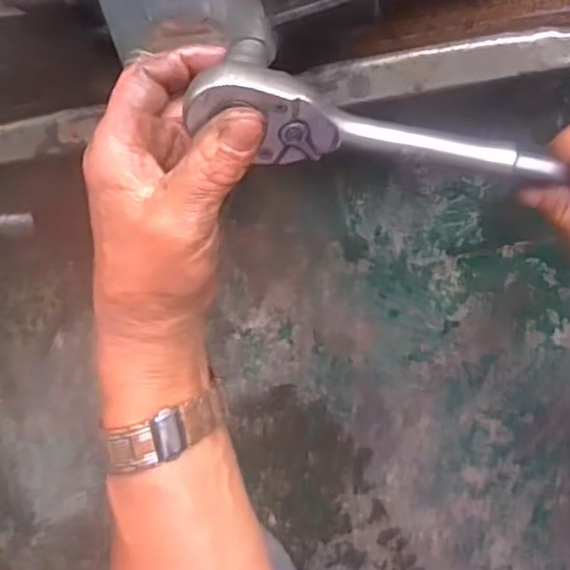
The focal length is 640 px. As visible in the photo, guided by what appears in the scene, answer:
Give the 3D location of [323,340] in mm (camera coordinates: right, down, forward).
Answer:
(34, 39, 520)

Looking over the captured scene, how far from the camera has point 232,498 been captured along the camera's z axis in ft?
1.072

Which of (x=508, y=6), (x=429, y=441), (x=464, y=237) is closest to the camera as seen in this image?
(x=508, y=6)

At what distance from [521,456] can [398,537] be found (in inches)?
4.84

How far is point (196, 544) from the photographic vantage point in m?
0.310

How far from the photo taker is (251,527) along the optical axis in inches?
12.97

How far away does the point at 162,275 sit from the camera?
10.83 inches

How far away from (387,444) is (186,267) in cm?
31.9

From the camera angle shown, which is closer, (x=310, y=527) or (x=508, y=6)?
(x=508, y=6)

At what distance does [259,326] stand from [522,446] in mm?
225

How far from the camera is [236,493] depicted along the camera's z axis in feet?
1.081

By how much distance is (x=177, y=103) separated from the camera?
29.7 cm

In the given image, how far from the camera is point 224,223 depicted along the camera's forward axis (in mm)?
499

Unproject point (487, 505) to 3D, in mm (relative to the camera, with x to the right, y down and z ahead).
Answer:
(165, 170, 534)

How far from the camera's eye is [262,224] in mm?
493

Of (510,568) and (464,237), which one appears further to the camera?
(510,568)

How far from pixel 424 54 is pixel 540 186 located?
9.5 centimetres

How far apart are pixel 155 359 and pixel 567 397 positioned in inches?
13.13

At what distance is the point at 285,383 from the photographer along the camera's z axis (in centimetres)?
53.9

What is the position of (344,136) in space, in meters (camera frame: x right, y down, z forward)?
(0.026, -0.064, 0.271)

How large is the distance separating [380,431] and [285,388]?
8.2 cm

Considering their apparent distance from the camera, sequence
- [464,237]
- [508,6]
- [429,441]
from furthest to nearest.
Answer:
[429,441], [464,237], [508,6]
